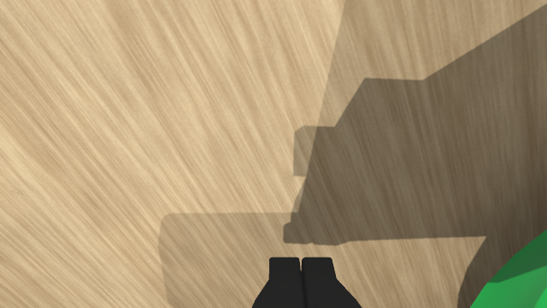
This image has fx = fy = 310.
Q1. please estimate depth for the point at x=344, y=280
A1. 12.1 centimeters.

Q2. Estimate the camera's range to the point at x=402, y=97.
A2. 8.6 centimeters.

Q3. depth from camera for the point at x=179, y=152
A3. 9.7 centimeters.

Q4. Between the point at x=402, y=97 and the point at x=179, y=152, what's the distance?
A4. 6.8 centimeters.

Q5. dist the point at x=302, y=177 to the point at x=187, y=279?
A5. 6.6 centimeters.

